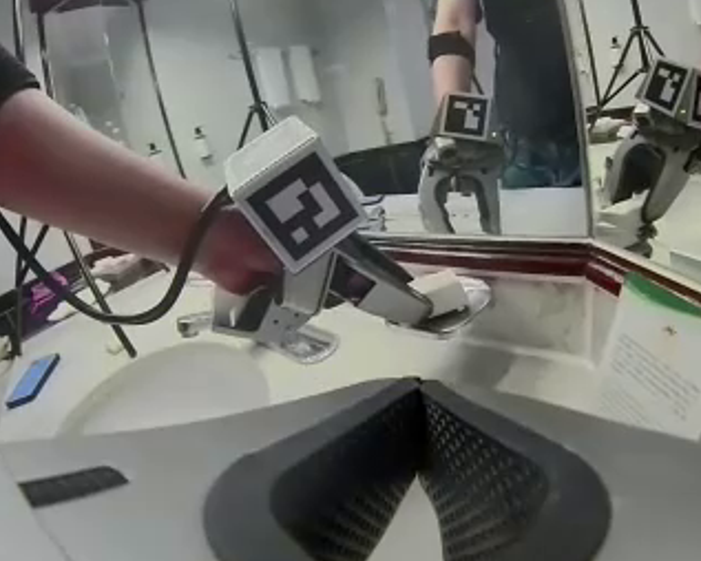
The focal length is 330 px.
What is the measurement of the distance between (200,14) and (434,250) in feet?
6.443

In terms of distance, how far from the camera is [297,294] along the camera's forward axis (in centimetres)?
20.8

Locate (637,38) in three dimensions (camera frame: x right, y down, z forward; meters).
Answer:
(0.909, -0.754, 0.633)

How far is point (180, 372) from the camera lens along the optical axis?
54.1 centimetres

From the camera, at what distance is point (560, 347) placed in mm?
307

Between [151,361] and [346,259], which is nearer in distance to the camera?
[346,259]

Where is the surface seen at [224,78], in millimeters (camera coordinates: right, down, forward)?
(-732, -1050, 1594)

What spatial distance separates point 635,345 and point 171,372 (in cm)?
61.6

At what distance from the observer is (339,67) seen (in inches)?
76.32

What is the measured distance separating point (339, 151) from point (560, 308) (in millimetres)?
2122

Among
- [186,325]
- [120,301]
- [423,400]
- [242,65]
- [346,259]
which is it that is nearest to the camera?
[423,400]

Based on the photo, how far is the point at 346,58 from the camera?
1879 millimetres

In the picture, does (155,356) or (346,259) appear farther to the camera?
(155,356)

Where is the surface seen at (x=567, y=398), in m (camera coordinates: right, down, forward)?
(0.192, 0.119, 0.268)

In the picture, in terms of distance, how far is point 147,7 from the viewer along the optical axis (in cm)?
125.1

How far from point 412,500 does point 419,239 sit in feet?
0.838

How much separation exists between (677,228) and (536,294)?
1.302 ft

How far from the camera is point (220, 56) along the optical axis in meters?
1.553

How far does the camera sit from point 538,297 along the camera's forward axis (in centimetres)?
29.4

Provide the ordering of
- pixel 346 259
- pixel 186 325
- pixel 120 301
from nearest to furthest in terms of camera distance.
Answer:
pixel 346 259 < pixel 186 325 < pixel 120 301

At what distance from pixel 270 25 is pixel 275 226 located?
7.144 feet

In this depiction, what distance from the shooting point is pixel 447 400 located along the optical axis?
0.322ft
